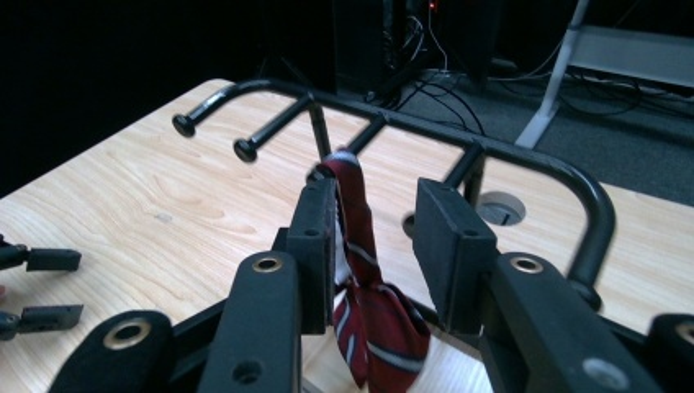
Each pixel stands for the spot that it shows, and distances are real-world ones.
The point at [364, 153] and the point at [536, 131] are 122.2 centimetres apart.
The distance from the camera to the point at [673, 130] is 138.6 centimetres.
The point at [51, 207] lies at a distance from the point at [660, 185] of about 161.3 centimetres.
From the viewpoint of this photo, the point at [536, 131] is 140.9 centimetres away.
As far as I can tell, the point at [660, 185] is 119.0 centimetres from the camera.
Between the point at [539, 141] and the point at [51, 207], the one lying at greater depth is the point at [539, 141].
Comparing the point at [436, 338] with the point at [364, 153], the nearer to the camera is the point at [436, 338].
